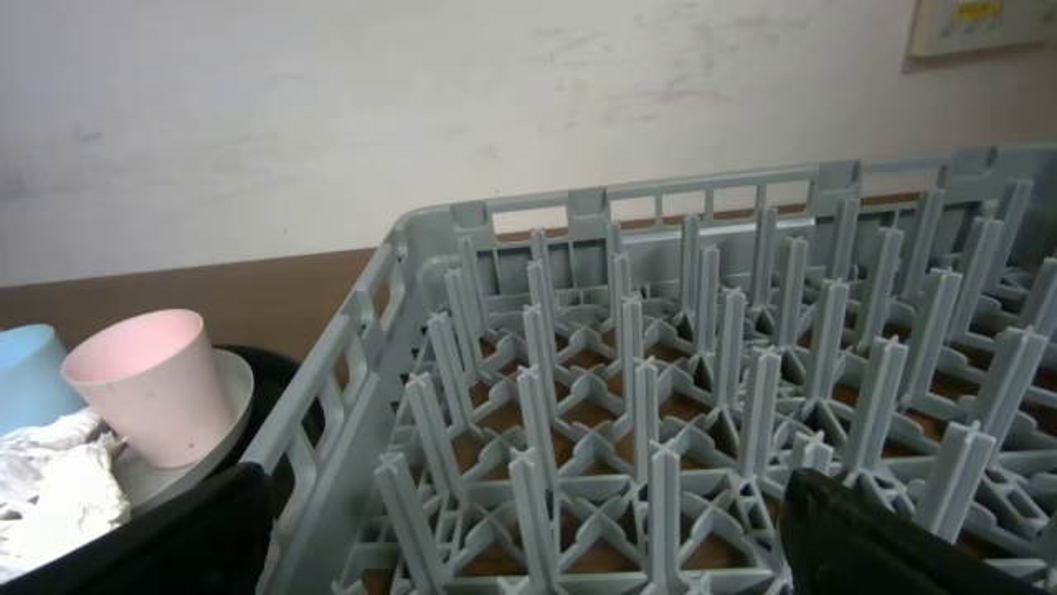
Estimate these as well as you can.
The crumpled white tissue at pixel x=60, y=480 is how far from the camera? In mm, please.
Roughly 269mm.
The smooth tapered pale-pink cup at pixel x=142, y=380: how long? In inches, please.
Around 3.9in long.
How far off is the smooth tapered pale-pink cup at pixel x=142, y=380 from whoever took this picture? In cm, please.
About 30.1cm.
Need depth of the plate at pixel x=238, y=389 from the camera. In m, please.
Roughly 0.374m.
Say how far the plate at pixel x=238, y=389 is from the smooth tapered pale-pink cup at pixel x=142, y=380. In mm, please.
roughly 77mm
